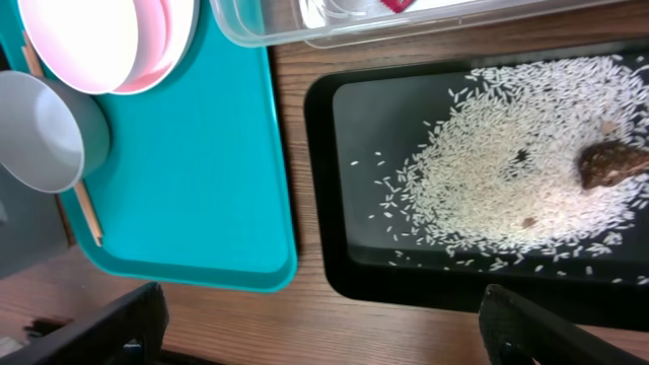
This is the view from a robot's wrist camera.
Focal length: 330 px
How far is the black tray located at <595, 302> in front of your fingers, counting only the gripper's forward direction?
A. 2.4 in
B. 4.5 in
B.
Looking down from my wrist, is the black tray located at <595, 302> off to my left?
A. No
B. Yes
A.
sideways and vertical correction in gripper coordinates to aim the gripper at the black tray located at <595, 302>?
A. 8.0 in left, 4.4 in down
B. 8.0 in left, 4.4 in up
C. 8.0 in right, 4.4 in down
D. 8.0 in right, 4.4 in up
C.
